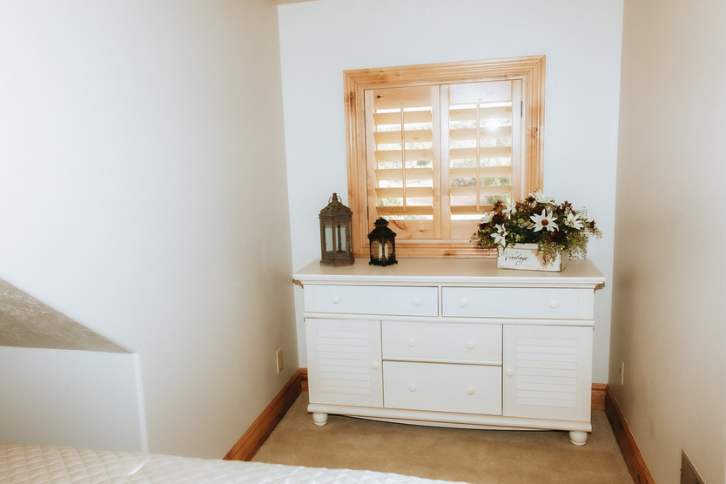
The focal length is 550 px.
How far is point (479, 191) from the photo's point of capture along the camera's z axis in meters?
2.87

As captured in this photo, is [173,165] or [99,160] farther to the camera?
[173,165]

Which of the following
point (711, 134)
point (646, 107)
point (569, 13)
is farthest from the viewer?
point (569, 13)

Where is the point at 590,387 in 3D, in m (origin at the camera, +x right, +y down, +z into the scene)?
(1.01, 0.65, 2.47)

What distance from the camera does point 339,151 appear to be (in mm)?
3017

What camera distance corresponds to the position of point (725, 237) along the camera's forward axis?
146 centimetres

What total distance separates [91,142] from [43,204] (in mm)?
263

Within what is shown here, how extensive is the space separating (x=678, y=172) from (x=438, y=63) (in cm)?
139

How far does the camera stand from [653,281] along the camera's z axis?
2.13 metres

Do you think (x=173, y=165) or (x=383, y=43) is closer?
(x=173, y=165)

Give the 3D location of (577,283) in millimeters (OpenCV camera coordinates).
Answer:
(919, 179, 2399)

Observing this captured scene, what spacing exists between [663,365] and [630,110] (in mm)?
1123

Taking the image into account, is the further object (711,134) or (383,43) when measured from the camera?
(383,43)

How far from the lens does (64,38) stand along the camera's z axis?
1.45 m

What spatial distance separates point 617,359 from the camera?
108 inches

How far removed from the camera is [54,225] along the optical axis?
4.62 ft

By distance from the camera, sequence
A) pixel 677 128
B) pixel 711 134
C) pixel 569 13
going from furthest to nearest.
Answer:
1. pixel 569 13
2. pixel 677 128
3. pixel 711 134

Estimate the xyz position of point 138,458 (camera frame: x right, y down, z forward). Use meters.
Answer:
(-0.53, 0.51, 1.28)

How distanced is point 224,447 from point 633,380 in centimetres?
178

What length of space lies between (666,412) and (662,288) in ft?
1.41

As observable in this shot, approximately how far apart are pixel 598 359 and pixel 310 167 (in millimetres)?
1857

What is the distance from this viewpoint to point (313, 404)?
2.77 m

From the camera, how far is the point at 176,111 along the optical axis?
1.99 m
